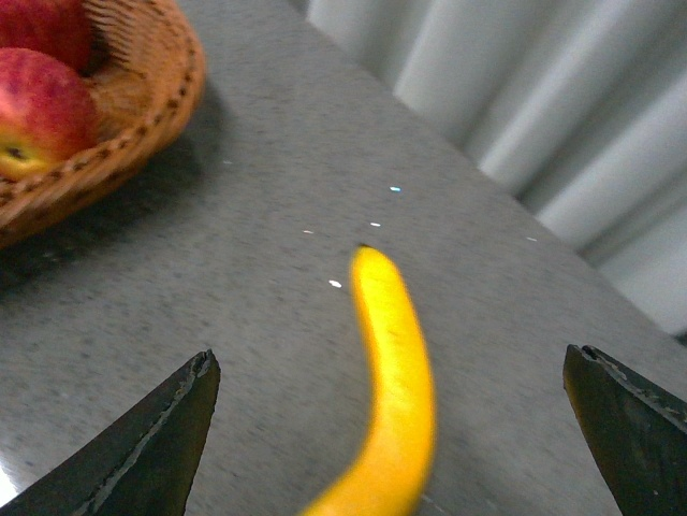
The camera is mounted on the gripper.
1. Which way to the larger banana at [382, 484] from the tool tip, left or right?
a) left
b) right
b
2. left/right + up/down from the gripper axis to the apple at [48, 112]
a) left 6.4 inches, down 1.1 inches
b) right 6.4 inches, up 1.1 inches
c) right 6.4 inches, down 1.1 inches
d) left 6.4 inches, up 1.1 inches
d
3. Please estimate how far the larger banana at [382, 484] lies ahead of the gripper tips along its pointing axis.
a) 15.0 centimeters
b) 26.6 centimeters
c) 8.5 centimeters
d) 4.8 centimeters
d
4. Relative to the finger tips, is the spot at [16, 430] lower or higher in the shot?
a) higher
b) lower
b
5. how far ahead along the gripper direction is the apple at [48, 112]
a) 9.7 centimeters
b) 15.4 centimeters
b
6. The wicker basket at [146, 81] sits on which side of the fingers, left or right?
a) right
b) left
b
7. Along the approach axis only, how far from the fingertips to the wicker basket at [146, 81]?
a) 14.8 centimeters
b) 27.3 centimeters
b
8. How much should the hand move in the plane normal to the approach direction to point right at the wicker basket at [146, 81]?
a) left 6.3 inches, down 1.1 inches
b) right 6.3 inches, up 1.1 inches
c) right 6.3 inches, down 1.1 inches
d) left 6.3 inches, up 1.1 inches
d
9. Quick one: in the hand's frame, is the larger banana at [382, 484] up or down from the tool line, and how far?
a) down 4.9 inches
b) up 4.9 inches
a
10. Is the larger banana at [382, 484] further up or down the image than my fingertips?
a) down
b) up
a
